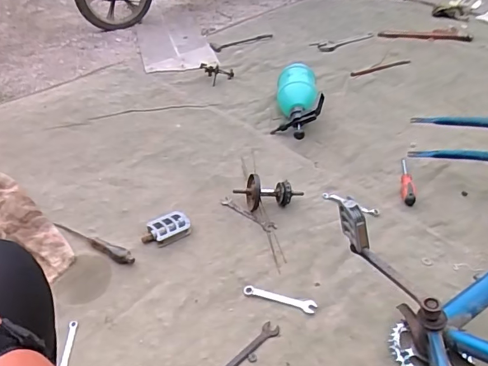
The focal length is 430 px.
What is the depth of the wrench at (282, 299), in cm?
86.4
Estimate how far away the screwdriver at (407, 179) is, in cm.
111.1
